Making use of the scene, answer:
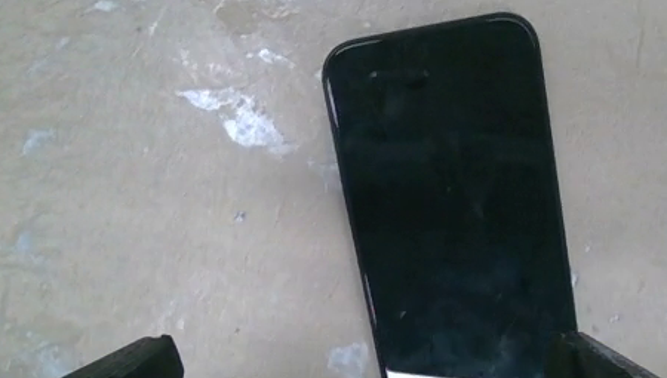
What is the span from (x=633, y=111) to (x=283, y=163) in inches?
4.72

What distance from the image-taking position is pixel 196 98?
22.2cm

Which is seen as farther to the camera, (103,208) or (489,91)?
(103,208)

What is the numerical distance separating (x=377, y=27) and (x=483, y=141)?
0.167 ft

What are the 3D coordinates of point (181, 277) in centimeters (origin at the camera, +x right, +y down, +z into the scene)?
(-5.4, 3.2, 23.2)

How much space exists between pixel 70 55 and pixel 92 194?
47 mm

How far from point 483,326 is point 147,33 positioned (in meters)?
0.15

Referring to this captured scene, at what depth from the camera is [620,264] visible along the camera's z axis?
0.709ft

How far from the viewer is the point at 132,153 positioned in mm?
227

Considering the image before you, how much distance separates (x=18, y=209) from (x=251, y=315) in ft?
0.29

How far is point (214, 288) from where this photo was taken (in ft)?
0.76

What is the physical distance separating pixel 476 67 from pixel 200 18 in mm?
91

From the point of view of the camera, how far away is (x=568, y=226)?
0.22 metres

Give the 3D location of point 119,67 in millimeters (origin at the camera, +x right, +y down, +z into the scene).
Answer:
(-70, -40, 223)

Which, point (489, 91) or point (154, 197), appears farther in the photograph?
point (154, 197)

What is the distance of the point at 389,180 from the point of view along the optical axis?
0.21 m

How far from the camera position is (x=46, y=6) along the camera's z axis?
0.22 metres

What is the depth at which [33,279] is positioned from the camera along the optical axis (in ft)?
0.78

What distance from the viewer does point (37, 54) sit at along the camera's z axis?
22.5 centimetres

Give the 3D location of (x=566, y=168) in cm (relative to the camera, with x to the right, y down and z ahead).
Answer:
(8.0, -0.7, 21.3)
